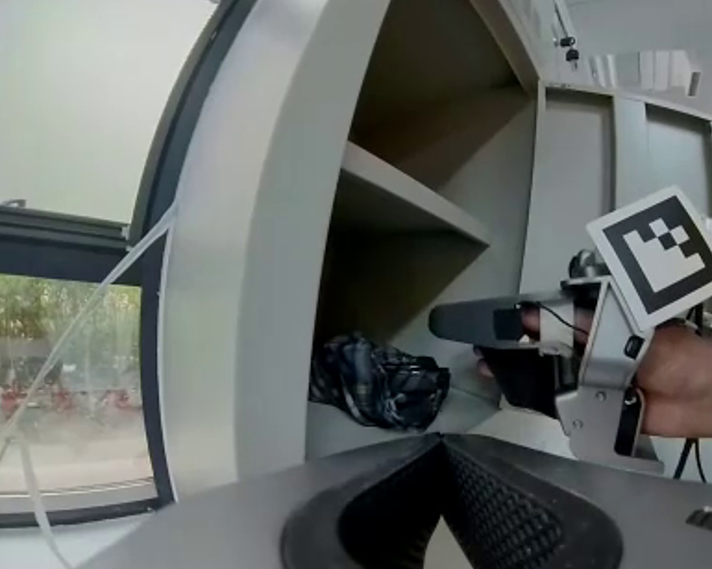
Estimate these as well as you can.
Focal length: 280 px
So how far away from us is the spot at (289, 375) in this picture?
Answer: 0.111 metres.
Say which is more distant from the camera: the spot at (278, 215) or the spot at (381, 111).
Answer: The spot at (381, 111).
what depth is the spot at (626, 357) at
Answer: 0.086 metres.
